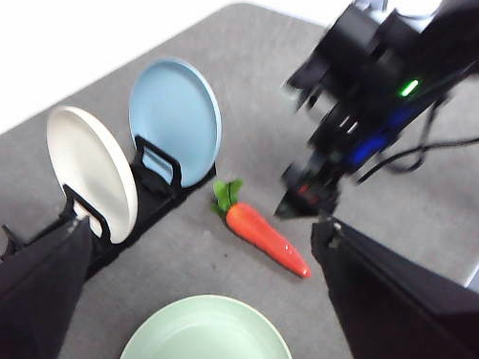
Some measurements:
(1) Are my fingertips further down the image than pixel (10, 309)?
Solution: no
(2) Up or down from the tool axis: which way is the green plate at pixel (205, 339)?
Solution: down
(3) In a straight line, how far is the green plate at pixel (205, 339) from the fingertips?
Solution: around 45.0 cm
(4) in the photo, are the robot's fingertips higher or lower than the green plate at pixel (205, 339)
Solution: higher
